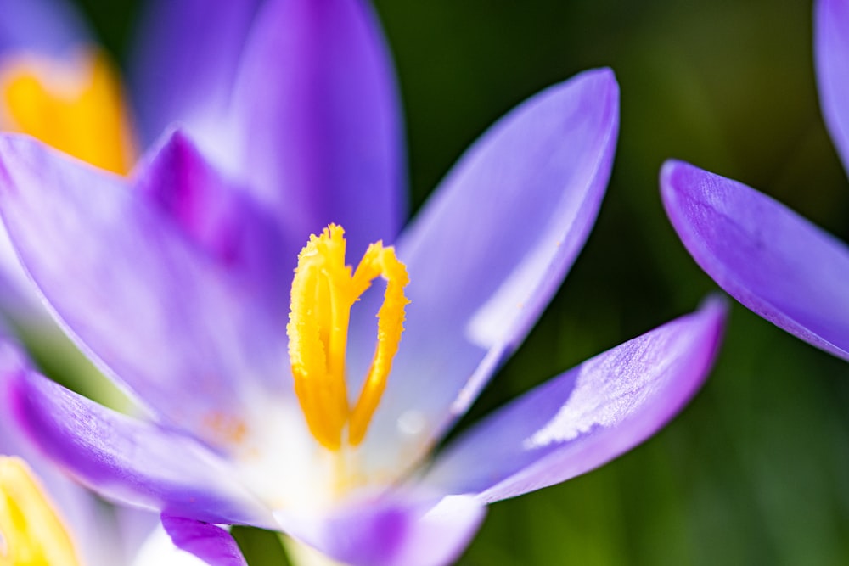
Question: what is distance of the background petal near (x=492, y=256) to the camera
Give it in inches.
Answer: roughly 5.2 inches

Question: How long would the yellow flower part near (x=330, y=333) be if I held it up to a ruler (inches)?
Answer: roughly 0.6 inches

Question: how wide the yellow flower part near (x=330, y=333) is (inches)?
Answer: roughly 0.3 inches

